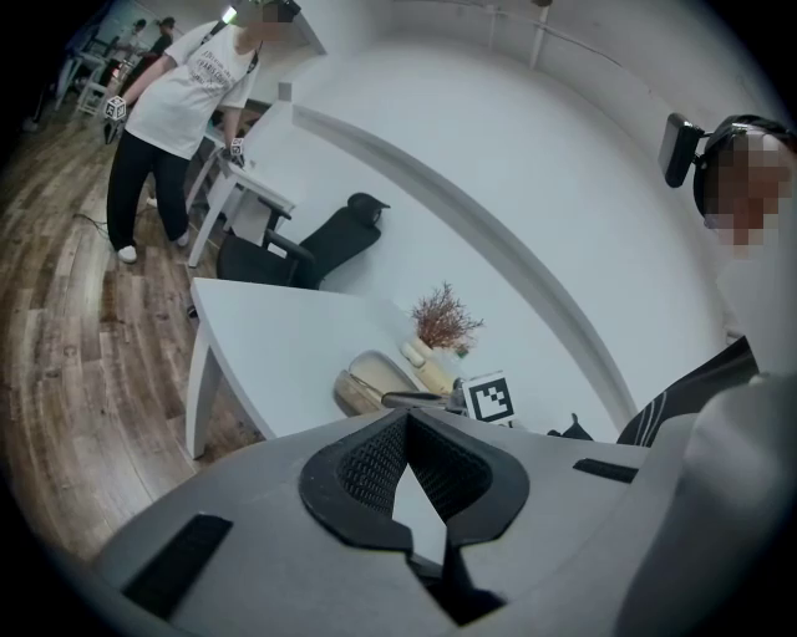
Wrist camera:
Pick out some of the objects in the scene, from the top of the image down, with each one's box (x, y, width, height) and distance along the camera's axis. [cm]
1. black office chair: [217, 193, 173, 97]; 102.3 cm
2. reddish dried plant: [412, 282, 72, 69]; 56.1 cm
3. beige tray: [334, 351, 84, 65]; 24.5 cm
4. white fiducial marker cube: [462, 372, 54, 52]; 21.8 cm

